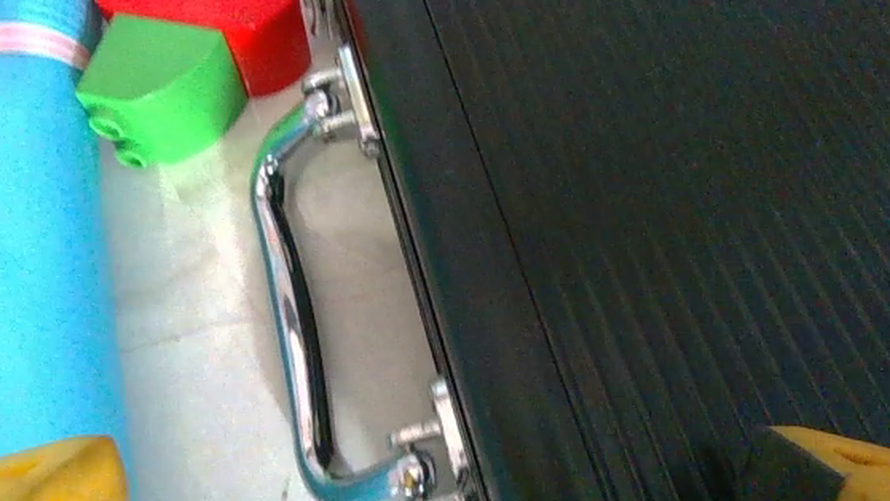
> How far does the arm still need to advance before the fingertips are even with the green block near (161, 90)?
9.8 centimeters
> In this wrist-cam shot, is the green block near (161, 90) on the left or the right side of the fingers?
left
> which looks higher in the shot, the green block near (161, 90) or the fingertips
the green block near (161, 90)
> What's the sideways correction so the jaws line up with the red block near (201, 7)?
left by 6.5 centimeters
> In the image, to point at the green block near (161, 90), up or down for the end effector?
up
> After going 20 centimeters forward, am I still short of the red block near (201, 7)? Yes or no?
no
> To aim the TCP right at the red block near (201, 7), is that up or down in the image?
up
